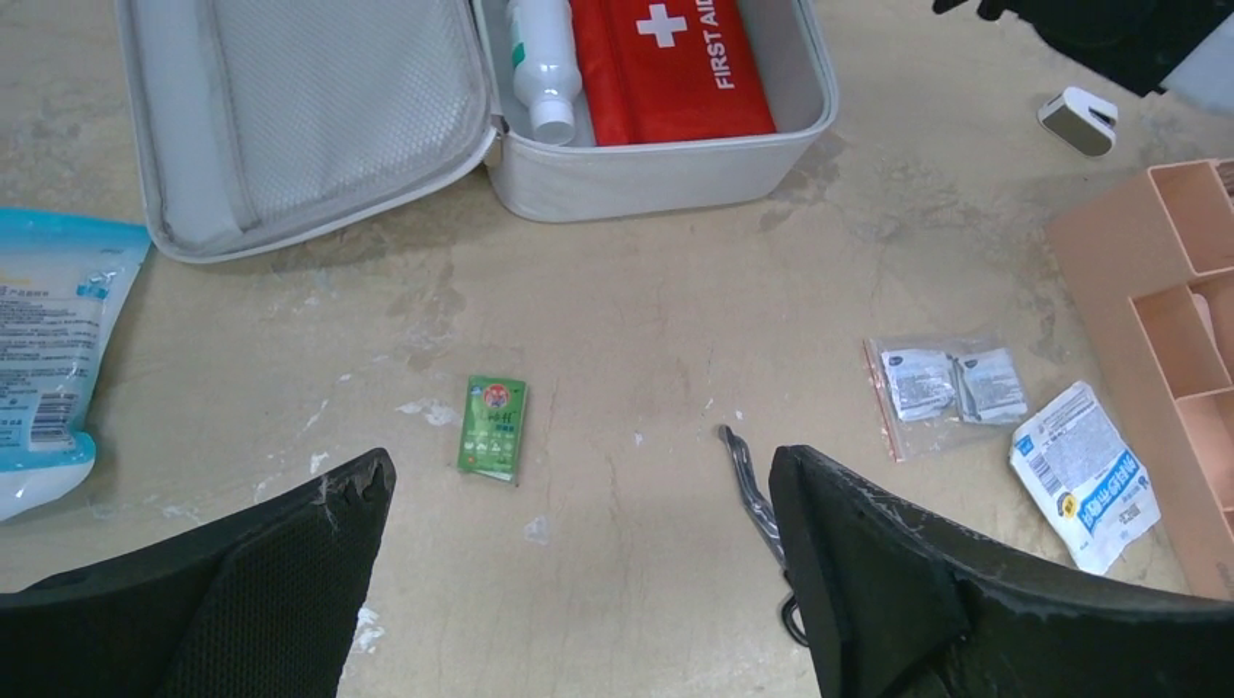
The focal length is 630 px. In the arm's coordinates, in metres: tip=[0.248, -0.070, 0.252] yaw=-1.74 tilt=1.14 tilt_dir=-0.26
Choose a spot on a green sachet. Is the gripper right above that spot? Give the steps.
Green sachet: at (491, 442)
Spot straight below the gripper: (532, 512)
Error right in the image ≈ -0.026 m
Error up in the image ≈ 0.038 m
Image right, in the arm's axes = (cos(yaw), sin(yaw)) = (cos(-1.74), sin(-1.74)) = (-0.168, -0.986)
Image up, in the arm's axes = (-sin(yaw), cos(yaw)) = (0.986, -0.168)
Move = error right × image right + error up × image up = -0.026 × (-0.168, -0.986) + 0.038 × (0.986, -0.168) = (0.042, 0.019) m
Target = tip + move = (0.248, -0.070) + (0.042, 0.019) = (0.290, -0.051) m
Distance to move = √(0.042² + 0.019²) = 0.046 m
Lined up (within 0.02 m)? 0.046 ≥ 0.02, so no
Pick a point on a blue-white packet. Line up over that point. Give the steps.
Blue-white packet: at (70, 258)
Spot straight below the gripper: (532, 512)
Error right in the image ≈ -0.267 m
Error up in the image ≈ 0.135 m
Image right, in the arm's axes = (cos(yaw), sin(yaw)) = (cos(-1.74), sin(-1.74)) = (-0.168, -0.986)
Image up, in the arm's axes = (-sin(yaw), cos(yaw)) = (0.986, -0.168)
Move = error right × image right + error up × image up = -0.267 × (-0.168, -0.986) + 0.135 × (0.986, -0.168) = (0.178, 0.241) m
Target = tip + move = (0.248, -0.070) + (0.178, 0.241) = (0.426, 0.171) m
Distance to move = √(0.178² + 0.241²) = 0.300 m
Lined up already (within 0.02 m)? 0.300 ≥ 0.02, so no
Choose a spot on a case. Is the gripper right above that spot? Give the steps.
Case: at (323, 108)
Spot straight below the gripper: (532, 512)
Error right in the image ≈ -0.132 m
Error up in the image ≈ 0.218 m
Image right, in the arm's axes = (cos(yaw), sin(yaw)) = (cos(-1.74), sin(-1.74)) = (-0.168, -0.986)
Image up, in the arm's axes = (-sin(yaw), cos(yaw)) = (0.986, -0.168)
Move = error right × image right + error up × image up = -0.132 × (-0.168, -0.986) + 0.218 × (0.986, -0.168) = (0.237, 0.094) m
Target = tip + move = (0.248, -0.070) + (0.237, 0.094) = (0.485, 0.024) m
Distance to move = √(0.237² + 0.094²) = 0.255 m
Lined up (within 0.02 m)? 0.255 ≥ 0.02, so no
